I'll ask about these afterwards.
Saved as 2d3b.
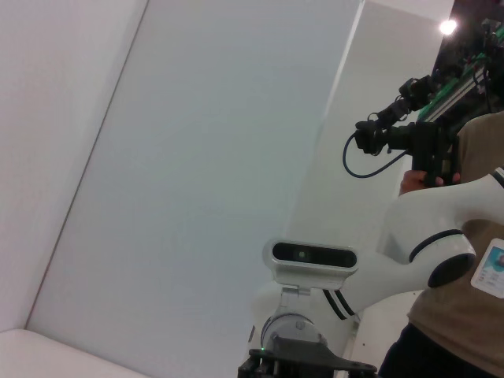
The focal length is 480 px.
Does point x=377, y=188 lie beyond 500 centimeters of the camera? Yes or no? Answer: no
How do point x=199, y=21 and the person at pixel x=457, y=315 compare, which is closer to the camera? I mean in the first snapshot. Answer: Should be the person at pixel x=457, y=315.
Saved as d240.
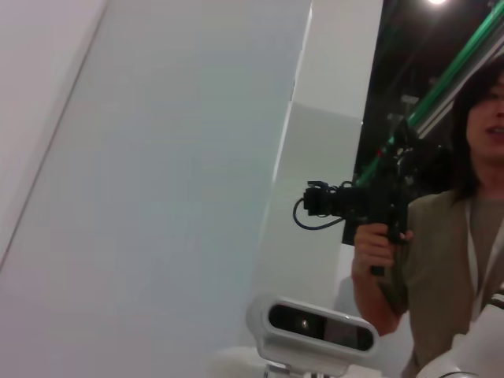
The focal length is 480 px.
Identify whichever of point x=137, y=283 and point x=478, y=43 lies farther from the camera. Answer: I'd go with point x=478, y=43.
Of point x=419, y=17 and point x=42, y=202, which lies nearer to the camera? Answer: Looks like point x=42, y=202.
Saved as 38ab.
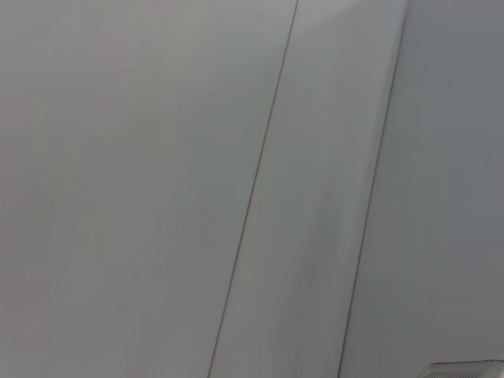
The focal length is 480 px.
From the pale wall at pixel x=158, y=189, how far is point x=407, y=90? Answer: roughly 65.4 centimeters
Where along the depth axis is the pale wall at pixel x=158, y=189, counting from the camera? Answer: Approximately 50.8 centimeters.
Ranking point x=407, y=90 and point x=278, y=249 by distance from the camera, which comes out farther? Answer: That would be point x=407, y=90.
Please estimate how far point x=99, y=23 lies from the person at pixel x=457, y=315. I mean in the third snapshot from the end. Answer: They're about 74.1 centimeters apart.
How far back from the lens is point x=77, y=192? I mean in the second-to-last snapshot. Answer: It's 80.1 centimeters away.
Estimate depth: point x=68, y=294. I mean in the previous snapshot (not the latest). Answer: I'd estimate 75.3 centimeters.
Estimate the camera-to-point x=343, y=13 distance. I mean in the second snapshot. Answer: Looks like 247.4 centimeters.
